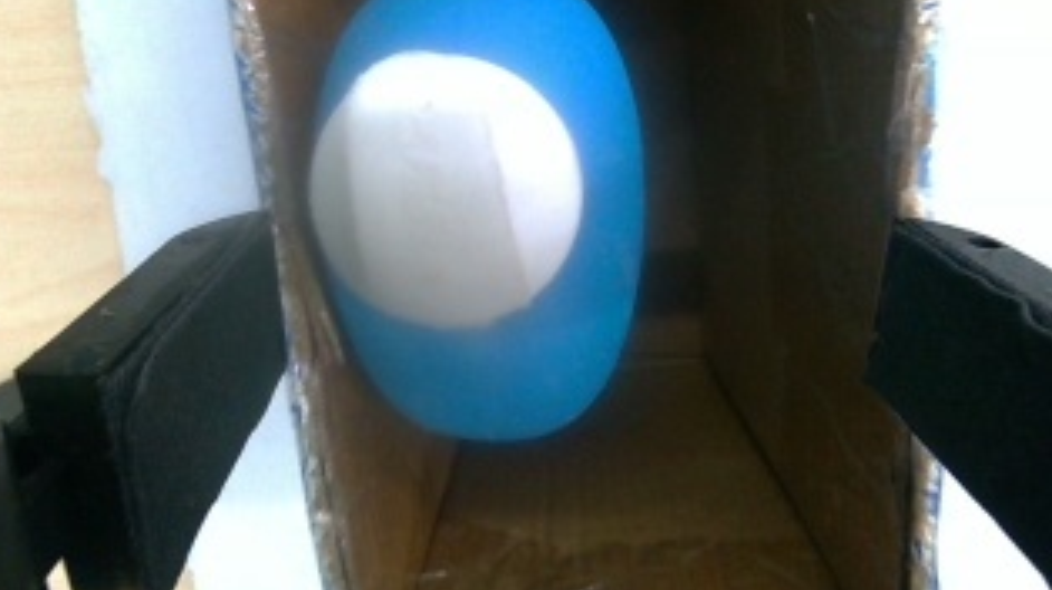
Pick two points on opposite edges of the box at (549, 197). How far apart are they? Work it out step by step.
Real span ≈ 9.5 cm
Edges: (273, 197), (912, 197)
Apparent span = 912 − 273 = 639 px
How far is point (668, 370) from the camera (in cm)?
26.3
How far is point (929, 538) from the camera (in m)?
0.12
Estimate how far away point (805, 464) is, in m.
0.16
